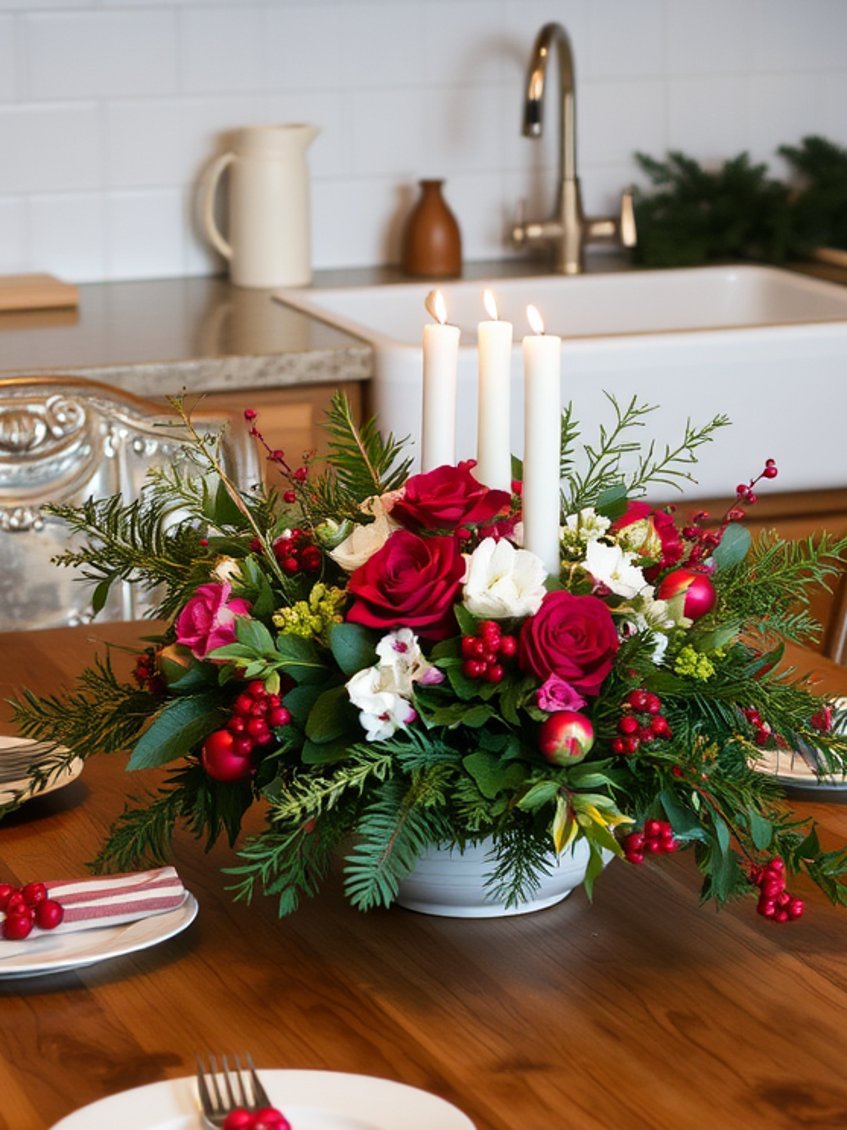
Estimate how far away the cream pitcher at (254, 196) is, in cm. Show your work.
Endpoints: (259, 125), (259, 288)
Physical size ≈ 23.9 cm
Size in pixels = 288 - 125 = 163 px
Focal length ≈ 2490 px
Distance = focal length · physical size / size in pixels = 2490 · 23.9 / 163 = 365.1 cm
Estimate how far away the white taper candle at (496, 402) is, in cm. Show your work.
Endpoints: (493, 294), (492, 488)
Physical size ≈ 12.2 cm
Size in pixels = √((493 - 492)² + (488 - 294)²) = 194 px
Distance = focal length · physical size / size in pixels = 2490 · 12.2 / 194 = 156.6 cm
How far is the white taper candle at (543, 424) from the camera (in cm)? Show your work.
Endpoints: (540, 313), (540, 557)
Physical size ≈ 14.8 cm
Size in pixels = 557 - 313 = 244 px
Distance = focal length · physical size / size in pixels = 2490 · 14.8 / 244 = 151.0 cm
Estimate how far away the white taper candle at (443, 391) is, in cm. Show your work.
Endpoints: (439, 289), (437, 467)
Physical size ≈ 11.3 cm
Size in pixels = √((439 - 437)² + (467 - 289)²) = 178 px
Distance = focal length · physical size / size in pixels = 2490 · 11.3 / 178 = 158.1 cm
